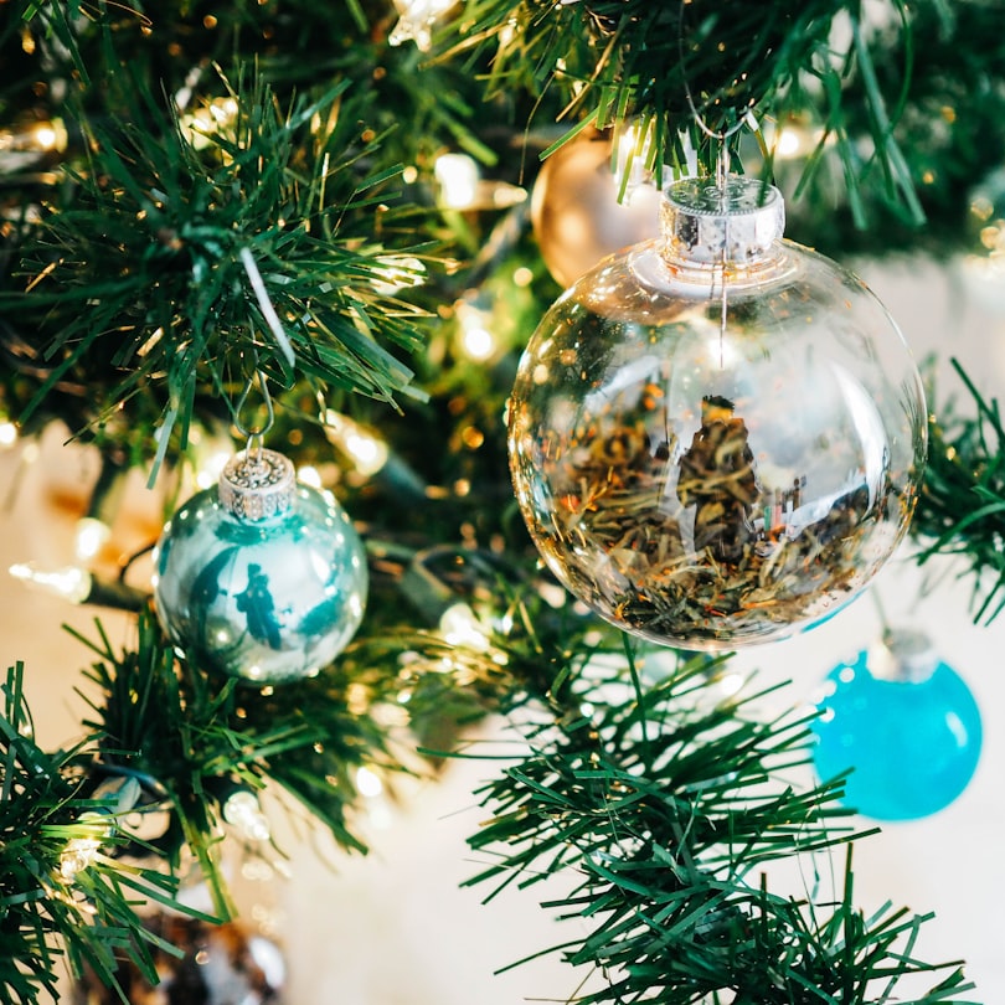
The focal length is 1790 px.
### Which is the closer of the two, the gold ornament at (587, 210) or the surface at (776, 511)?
surface at (776, 511)

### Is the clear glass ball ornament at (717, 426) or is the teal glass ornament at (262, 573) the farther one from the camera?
teal glass ornament

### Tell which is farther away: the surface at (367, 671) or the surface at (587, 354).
surface at (367, 671)

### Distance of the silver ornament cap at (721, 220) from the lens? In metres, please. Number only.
0.332

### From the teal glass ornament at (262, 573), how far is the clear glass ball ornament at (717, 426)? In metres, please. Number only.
0.117

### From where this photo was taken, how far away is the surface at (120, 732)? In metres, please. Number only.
0.388

